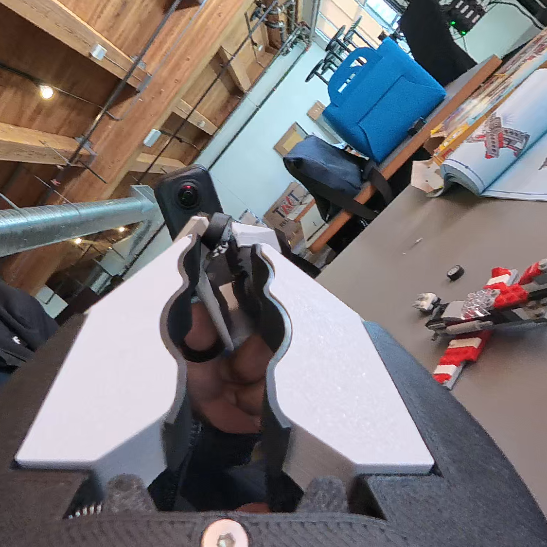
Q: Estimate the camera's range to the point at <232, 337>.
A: 22.9 cm
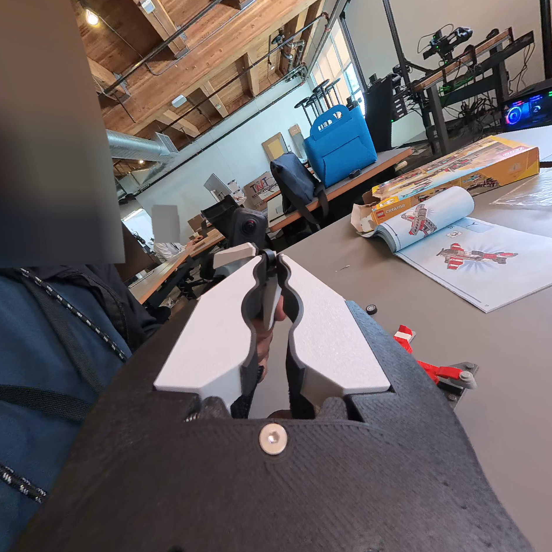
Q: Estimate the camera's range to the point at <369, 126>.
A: 147.9 cm
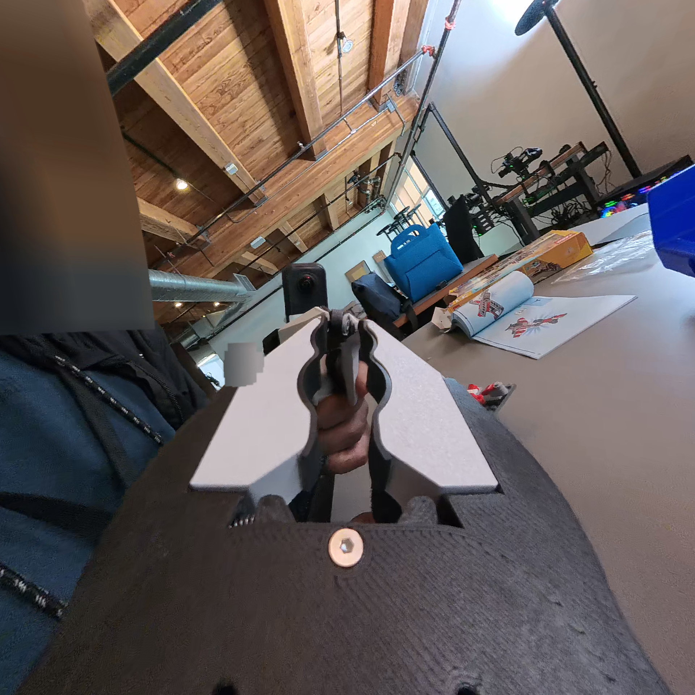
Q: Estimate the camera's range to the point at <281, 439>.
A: 7.4 cm
